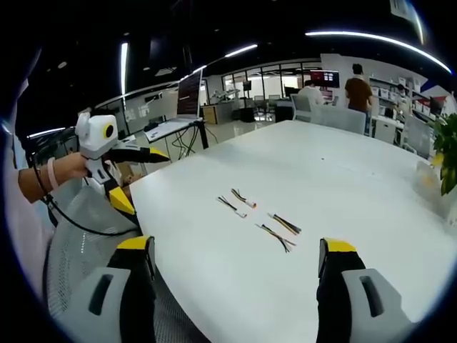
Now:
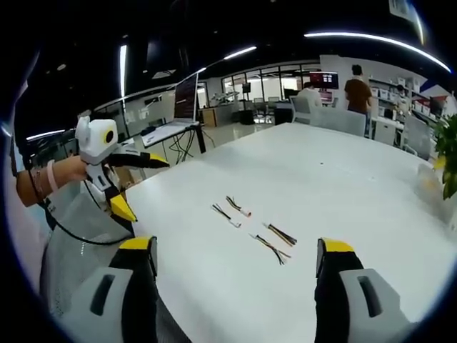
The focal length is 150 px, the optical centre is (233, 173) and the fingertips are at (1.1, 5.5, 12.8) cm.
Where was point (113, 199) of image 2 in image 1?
[112, 192]
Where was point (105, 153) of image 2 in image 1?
[105, 148]
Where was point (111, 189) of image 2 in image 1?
[111, 181]
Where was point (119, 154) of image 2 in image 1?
[119, 149]
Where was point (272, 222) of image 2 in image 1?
[277, 213]
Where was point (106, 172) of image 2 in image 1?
[107, 167]
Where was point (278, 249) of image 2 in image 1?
[284, 237]
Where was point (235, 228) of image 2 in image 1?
[241, 218]
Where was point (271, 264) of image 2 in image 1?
[275, 253]
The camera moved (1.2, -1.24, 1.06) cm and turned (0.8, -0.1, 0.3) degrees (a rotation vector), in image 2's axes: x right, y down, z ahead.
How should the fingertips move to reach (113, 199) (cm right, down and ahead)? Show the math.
Match in image 1: (112, 192)
Lens distortion: too large to triangulate
Depth: about 16.0 cm
Right of the camera: about -16.9 cm
Down from the camera: about 3.7 cm
Offset = (right, down, depth) - fingertips = (-16.9, 3.7, 16.0) - (1.1, 5.5, 12.8) = (-18.0, -1.8, 3.2) cm
Between the fingers? no
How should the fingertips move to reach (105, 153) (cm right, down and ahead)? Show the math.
Match in image 1: (105, 148)
Lens distortion: too large to triangulate
Depth: about 18.5 cm
Right of the camera: about -21.7 cm
Down from the camera: about -3.3 cm
Offset = (right, down, depth) - fingertips = (-21.7, -3.3, 18.5) - (1.1, 5.5, 12.8) = (-22.8, -8.8, 5.7) cm
Between the fingers? no
